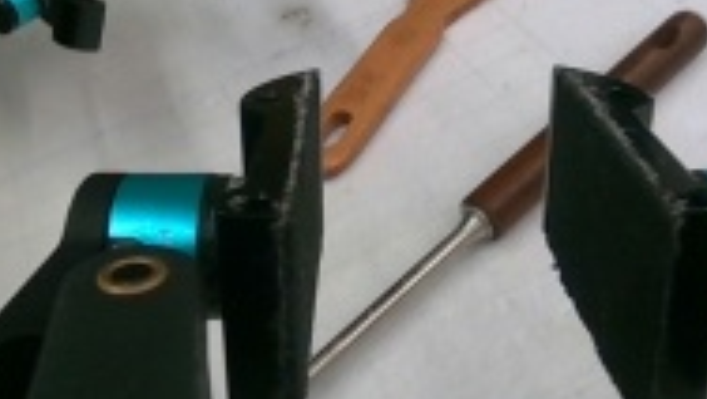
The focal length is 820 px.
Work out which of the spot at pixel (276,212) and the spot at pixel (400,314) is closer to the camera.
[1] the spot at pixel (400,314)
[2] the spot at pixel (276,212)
[2]
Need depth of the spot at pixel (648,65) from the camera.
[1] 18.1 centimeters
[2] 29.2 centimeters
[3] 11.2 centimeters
[2]
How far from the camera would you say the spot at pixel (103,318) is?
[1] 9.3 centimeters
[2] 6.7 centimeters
[2]
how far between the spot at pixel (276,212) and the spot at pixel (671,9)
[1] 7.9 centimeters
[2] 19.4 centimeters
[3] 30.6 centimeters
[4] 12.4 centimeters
[3]
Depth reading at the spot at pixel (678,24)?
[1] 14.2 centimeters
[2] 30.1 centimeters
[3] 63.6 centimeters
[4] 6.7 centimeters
[2]
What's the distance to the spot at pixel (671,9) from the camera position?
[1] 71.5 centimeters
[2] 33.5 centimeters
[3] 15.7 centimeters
[2]
